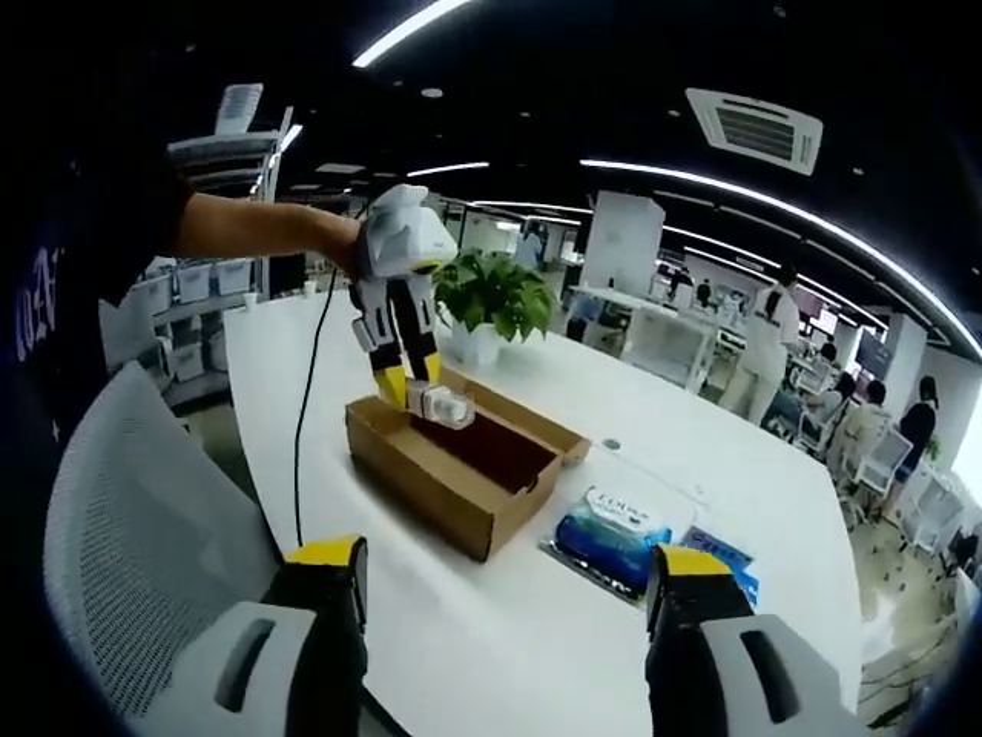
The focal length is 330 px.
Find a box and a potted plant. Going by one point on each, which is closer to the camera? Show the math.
Box: pixel (476, 482), depth ≈ 48.0 cm
Potted plant: pixel (496, 300), depth ≈ 78.9 cm
Compare the depths: 48.0 < 78.9
Closer to the camera: box
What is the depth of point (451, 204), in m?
5.246
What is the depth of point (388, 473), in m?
0.416
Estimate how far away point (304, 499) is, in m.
0.373
